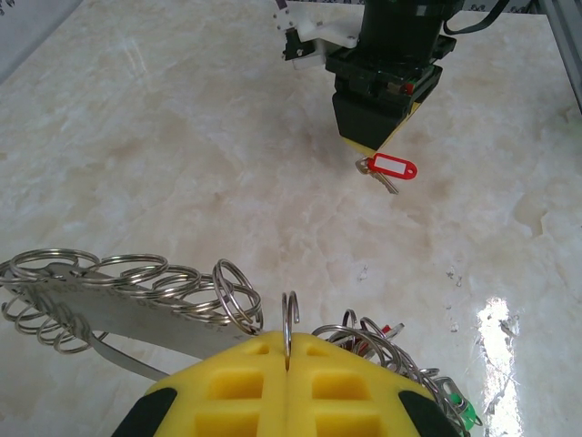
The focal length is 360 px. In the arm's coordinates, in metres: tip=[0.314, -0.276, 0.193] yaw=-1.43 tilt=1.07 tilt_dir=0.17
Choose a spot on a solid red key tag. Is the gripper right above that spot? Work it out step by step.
Solid red key tag: pixel (391, 166)
Where the gripper would land: (300, 425)
Error right in the picture ≈ 0.094 m
Error up in the picture ≈ 0.223 m
Picture right, in the arm's axes = (cos(yaw), sin(yaw)) = (cos(-1.43), sin(-1.43)) = (0.140, -0.990)
Picture up, in the arm's axes = (-sin(yaw), cos(yaw)) = (0.990, 0.140)
Move = error right · picture right + error up · picture up = 0.094 · (0.140, -0.990) + 0.223 · (0.990, 0.140) = (0.234, -0.062) m
Goal = tip + move = (0.314, -0.276) + (0.234, -0.062) = (0.548, -0.338) m
Distance to move = √(0.234² + (-0.062)²) = 0.242 m
Lined up (within 0.02 m)? 0.242 ≥ 0.02, so no
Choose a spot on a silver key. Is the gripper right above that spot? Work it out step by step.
Silver key: pixel (362, 167)
Where the gripper would land: (300, 425)
Error right in the picture ≈ 0.066 m
Error up in the picture ≈ 0.224 m
Picture right, in the arm's axes = (cos(yaw), sin(yaw)) = (cos(-1.43), sin(-1.43)) = (0.140, -0.990)
Picture up, in the arm's axes = (-sin(yaw), cos(yaw)) = (0.990, 0.140)
Move = error right · picture right + error up · picture up = 0.066 · (0.140, -0.990) + 0.224 · (0.990, 0.140) = (0.231, -0.034) m
Goal = tip + move = (0.314, -0.276) + (0.231, -0.034) = (0.545, -0.310) m
Distance to move = √(0.231² + (-0.034)²) = 0.233 m
Lined up (within 0.02 m)? 0.233 ≥ 0.02, so no
